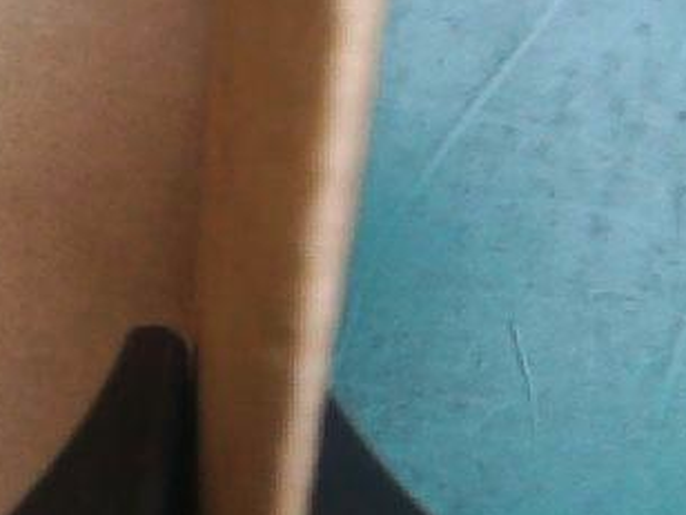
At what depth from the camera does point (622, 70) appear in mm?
167

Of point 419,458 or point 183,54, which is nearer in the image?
point 183,54

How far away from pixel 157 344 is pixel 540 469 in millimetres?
88

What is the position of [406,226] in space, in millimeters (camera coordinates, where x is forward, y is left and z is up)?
(170, -10, 5)

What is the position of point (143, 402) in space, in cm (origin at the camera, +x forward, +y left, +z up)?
(10.0, 1.8, -1.3)

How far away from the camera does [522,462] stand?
0.182 m

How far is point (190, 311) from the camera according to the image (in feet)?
0.550

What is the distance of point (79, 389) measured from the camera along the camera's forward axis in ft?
0.554

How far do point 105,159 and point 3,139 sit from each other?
0.051ft

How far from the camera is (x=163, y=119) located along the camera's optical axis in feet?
0.524

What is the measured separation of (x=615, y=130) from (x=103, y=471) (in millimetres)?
106

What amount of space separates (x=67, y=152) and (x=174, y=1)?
28 millimetres

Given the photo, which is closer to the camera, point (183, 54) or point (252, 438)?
point (252, 438)

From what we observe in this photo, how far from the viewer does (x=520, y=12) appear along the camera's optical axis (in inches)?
6.43

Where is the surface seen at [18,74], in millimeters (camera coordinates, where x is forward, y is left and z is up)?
(155, 47, 26)

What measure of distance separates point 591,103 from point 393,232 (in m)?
0.035

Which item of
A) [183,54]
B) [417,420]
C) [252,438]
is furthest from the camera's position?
[417,420]

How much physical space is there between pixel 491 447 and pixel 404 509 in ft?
0.313

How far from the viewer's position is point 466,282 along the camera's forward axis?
0.173 metres

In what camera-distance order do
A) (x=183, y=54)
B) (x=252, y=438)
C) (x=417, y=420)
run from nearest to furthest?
1. (x=252, y=438)
2. (x=183, y=54)
3. (x=417, y=420)

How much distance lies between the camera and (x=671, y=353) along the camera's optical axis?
0.179 meters

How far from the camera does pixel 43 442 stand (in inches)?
6.71
